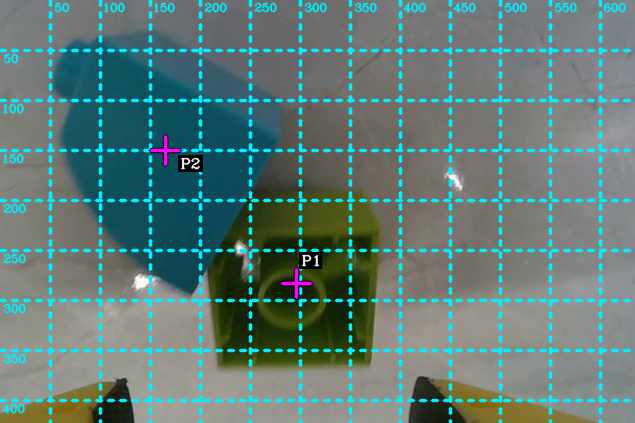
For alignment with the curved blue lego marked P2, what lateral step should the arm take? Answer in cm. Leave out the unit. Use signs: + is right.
-1.6
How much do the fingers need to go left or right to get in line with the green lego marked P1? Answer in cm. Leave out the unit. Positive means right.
0.5
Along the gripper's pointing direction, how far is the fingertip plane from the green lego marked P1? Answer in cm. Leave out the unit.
1.2
